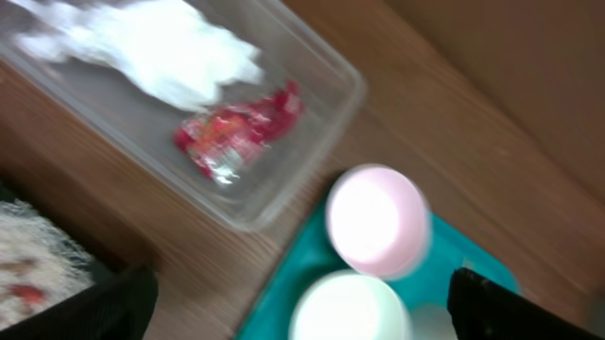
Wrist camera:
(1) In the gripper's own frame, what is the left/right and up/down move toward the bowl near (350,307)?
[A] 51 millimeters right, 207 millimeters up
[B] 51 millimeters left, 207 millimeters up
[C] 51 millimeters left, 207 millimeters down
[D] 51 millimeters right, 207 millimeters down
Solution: [D] 51 millimeters right, 207 millimeters down
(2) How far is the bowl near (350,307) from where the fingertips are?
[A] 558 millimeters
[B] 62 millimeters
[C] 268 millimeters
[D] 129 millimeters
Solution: [C] 268 millimeters
